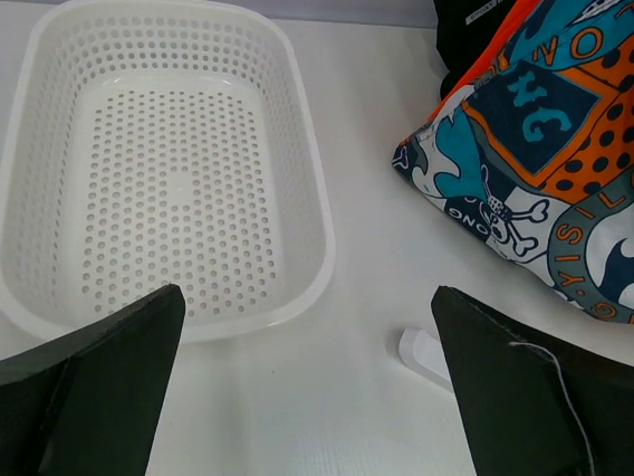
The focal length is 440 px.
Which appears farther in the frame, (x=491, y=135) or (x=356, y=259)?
(x=356, y=259)

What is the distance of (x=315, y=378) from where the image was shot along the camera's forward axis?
0.367 meters

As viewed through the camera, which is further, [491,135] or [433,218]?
[433,218]

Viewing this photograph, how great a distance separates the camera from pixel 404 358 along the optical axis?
1.251 feet

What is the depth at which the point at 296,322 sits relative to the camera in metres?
0.389

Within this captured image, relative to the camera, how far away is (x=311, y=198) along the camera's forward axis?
0.371 m

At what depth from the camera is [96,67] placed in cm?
45.5

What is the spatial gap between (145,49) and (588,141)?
1.426ft

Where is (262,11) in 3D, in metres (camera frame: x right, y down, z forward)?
(-0.077, -0.321, 0.617)

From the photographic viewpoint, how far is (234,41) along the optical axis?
476 mm

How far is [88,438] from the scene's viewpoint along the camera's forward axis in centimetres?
8.8

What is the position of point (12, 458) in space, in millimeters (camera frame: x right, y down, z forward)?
(-47, 34, 66)

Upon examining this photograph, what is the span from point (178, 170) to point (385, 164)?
0.754ft

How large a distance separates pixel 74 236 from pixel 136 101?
0.569 feet

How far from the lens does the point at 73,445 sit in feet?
0.268

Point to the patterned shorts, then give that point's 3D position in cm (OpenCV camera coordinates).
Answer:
(566, 139), at (18.7, -7.4, 32.4)

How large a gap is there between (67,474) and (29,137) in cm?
34.4
